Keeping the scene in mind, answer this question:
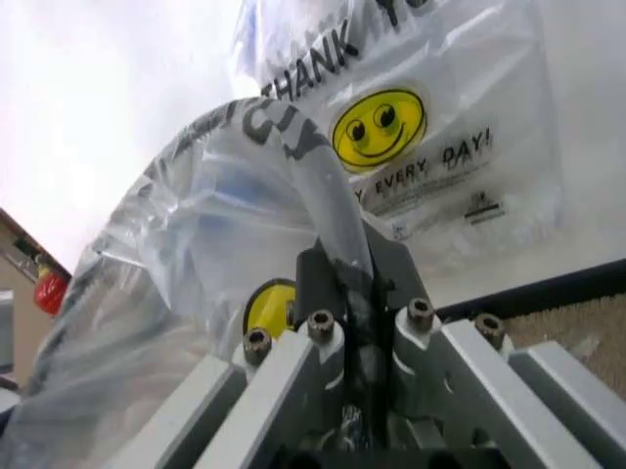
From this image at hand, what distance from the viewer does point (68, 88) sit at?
1.585 feet

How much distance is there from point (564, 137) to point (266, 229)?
406 mm

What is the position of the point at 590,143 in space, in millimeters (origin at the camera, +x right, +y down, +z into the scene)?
(340, -86, 381)

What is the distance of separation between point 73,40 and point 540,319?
78.4 cm

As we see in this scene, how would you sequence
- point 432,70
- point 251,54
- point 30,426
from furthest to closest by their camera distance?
point 251,54 → point 432,70 → point 30,426

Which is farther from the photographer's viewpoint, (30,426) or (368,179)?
(368,179)

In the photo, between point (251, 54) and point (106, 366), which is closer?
point (106, 366)

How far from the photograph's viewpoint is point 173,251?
0.19 m

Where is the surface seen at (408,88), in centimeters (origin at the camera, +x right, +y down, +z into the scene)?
(10.2, -11.7, 32.9)

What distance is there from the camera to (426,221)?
402 millimetres

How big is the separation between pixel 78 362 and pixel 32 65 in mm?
473

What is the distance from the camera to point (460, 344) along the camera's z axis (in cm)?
7.3

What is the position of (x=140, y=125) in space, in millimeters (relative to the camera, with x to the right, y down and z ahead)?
(-268, -132, 494)

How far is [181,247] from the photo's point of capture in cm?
18.6

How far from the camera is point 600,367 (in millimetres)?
444

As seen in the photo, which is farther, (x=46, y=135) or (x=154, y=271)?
(x=46, y=135)

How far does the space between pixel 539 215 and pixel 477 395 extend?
14.99 inches

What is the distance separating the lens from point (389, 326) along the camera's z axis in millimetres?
93

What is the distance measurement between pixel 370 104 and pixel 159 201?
0.24m

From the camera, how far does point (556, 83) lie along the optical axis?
354 millimetres

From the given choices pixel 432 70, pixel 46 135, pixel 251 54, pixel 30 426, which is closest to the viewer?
pixel 30 426

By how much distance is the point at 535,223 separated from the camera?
1.212 ft

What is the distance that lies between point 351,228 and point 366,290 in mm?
16
